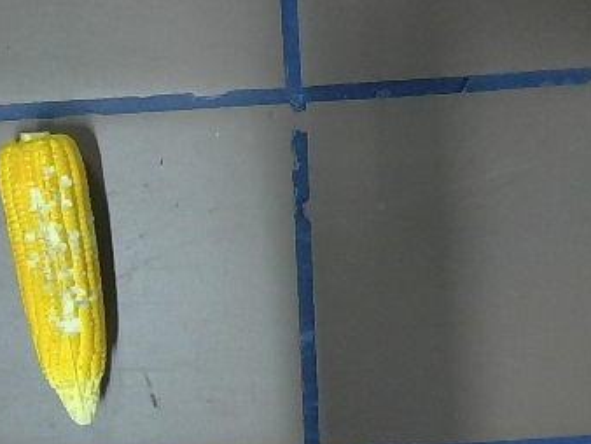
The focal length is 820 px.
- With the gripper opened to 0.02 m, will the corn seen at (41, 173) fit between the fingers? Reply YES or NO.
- NO.
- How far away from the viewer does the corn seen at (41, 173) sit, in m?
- ~0.461 m.
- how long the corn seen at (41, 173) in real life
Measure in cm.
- ~18.5 cm.
